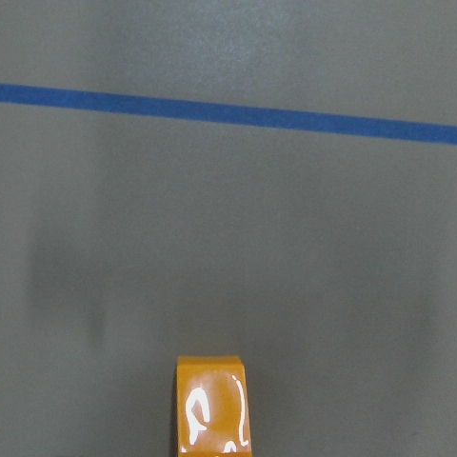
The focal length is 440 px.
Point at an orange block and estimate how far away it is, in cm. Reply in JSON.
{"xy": [213, 427], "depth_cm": 18.9}
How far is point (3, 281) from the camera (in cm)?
22.8
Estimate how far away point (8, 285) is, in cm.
22.8
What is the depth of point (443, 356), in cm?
22.1
